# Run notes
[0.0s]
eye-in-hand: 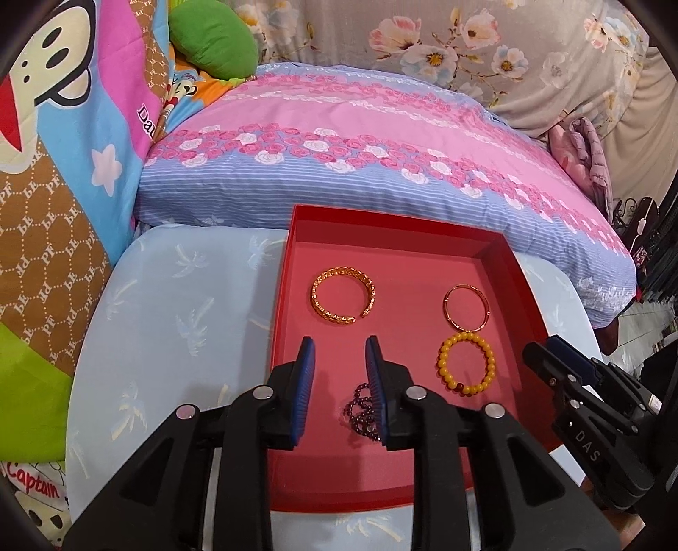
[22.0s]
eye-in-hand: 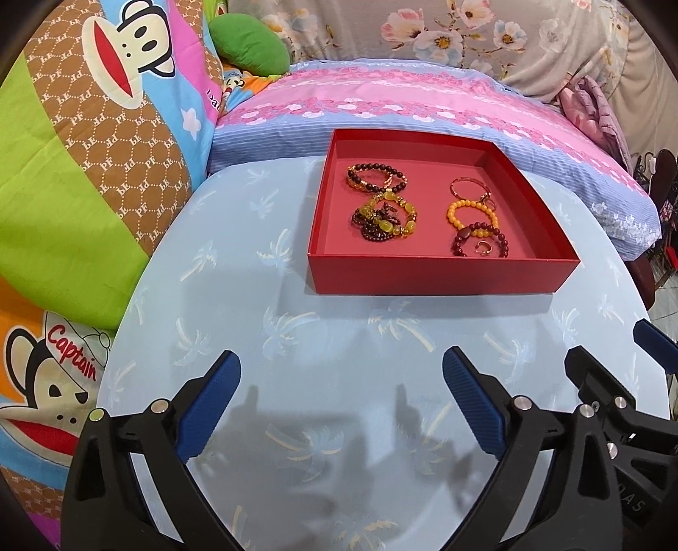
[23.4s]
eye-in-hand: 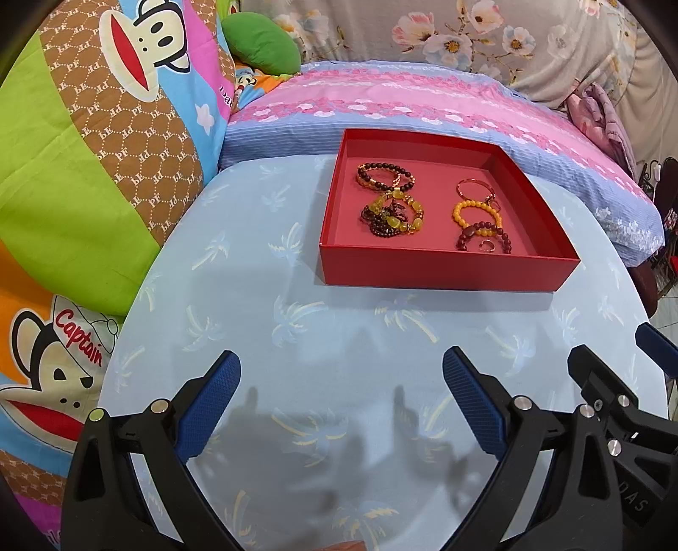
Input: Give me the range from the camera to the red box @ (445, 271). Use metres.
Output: ~0.195 metres.
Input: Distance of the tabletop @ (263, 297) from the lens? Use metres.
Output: ~0.220 metres.
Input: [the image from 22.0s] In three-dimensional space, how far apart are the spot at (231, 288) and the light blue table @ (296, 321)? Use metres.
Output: ~0.073 metres.
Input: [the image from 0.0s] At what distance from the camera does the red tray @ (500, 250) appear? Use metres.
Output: ~0.264 metres.
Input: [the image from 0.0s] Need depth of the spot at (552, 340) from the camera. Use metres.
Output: ~0.151 metres.
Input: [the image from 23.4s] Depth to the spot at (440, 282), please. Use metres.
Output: ~0.206 metres.
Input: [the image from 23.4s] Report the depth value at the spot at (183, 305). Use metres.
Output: ~0.216 metres.
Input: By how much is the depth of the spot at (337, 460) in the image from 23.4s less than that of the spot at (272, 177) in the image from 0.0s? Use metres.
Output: 0.148 metres.
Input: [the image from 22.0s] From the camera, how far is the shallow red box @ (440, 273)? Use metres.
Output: ~0.184 metres.
